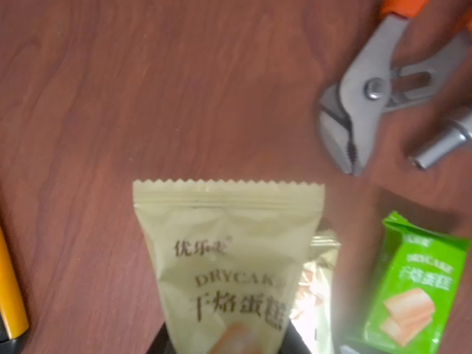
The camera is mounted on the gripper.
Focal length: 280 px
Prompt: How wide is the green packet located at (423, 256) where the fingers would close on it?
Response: Somewhere near 4.4 centimetres.

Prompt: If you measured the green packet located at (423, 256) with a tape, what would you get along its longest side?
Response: 7.0 centimetres.

